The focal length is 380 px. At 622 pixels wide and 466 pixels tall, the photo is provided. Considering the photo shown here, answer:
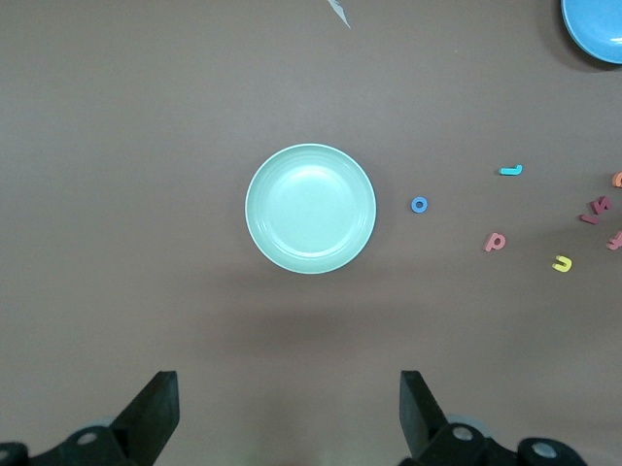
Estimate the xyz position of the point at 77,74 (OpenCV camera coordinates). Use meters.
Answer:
(-0.355, -0.245, 0.559)

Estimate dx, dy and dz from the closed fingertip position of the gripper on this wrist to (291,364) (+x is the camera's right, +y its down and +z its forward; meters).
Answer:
(-0.028, 0.151, 0.466)

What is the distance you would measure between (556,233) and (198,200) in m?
0.570

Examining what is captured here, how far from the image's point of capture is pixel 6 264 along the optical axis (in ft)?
1.985

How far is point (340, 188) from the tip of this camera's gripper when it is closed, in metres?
0.439

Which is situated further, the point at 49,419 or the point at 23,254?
the point at 49,419

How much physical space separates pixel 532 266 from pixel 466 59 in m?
0.340

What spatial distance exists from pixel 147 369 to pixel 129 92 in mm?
447

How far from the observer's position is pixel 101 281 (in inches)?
24.00

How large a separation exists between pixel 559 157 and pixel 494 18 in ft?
0.758

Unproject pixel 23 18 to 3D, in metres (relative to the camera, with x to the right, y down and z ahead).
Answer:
(-0.423, -0.318, 0.547)

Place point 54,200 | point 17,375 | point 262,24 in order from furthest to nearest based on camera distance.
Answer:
point 17,375 > point 54,200 > point 262,24

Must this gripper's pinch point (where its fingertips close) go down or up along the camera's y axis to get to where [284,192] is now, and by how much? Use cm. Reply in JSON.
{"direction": "up", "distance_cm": 13.1}

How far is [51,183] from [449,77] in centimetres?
63.5

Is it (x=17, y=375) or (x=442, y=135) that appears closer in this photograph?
(x=442, y=135)

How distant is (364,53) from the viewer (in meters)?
0.555

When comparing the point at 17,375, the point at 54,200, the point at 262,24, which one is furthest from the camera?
the point at 17,375

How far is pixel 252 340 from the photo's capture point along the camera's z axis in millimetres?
624

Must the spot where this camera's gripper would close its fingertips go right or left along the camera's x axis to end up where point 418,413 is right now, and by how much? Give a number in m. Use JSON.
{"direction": "right", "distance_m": 0.045}

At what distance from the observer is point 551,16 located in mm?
547

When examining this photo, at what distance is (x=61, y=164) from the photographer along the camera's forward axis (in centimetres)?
58.0

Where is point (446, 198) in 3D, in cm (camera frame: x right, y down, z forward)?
(20.8, -6.1, 58.9)

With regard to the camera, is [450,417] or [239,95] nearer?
[239,95]

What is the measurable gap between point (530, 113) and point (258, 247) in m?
0.462

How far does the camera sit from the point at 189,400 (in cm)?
64.0

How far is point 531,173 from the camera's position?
583 mm

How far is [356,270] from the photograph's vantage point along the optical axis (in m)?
0.606
